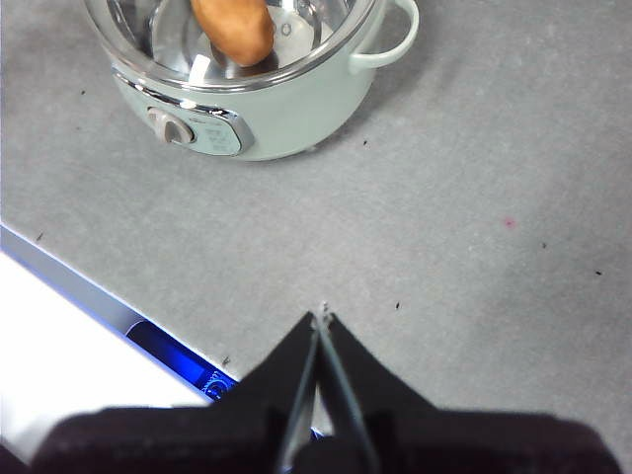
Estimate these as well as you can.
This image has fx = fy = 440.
How far from the potato @ (233, 30) is the point at (227, 285)? Answer in inches.
8.8 inches
I need the actual distance from the point at (39, 114) to the point at (606, 322), not the on-screen one. Answer in inches.
23.3 inches
Identify whichever of the potato @ (233, 30) and the point at (39, 114) lies farther from the camera.
the point at (39, 114)
If I'm looking through this camera, how far away is the point at (478, 21)? Answer in inches.
19.1 inches
From this vantage point, how far off is the point at (545, 30)? Answer in inches.
18.9 inches
If I'm looking through this camera, how far away is the point at (606, 322)? Answer in inches.
15.8 inches
What's the distance from my viewpoint to the point at (405, 343)? Answer in inches.
15.8 inches
